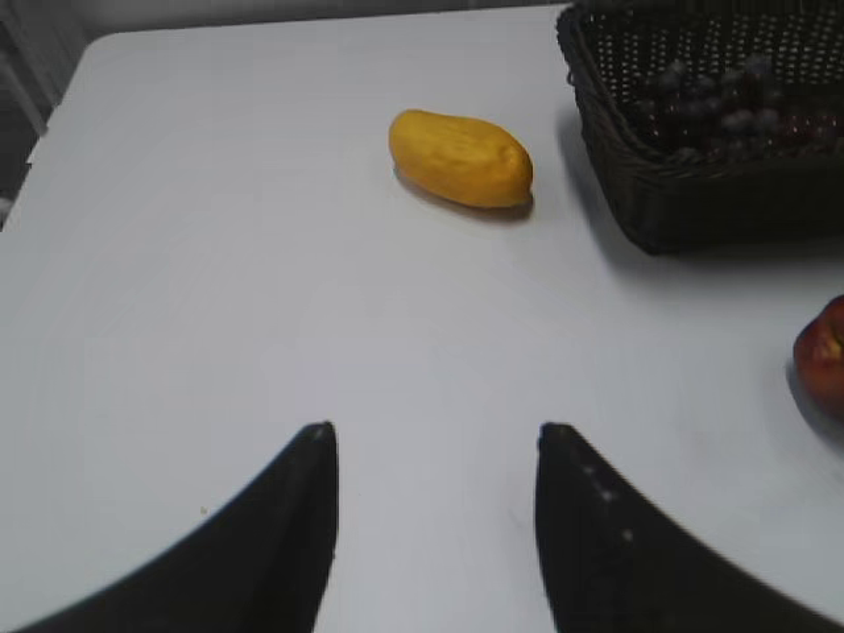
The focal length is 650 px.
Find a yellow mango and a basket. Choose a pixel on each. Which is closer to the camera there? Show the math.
Yellow mango: pixel (459, 160), depth: about 46.1 cm
Basket: pixel (700, 216), depth: about 41.3 cm
Depths: 41.3 < 46.1
Answer: basket
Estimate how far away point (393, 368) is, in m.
0.407
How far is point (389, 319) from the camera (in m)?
0.432
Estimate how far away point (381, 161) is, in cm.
53.2
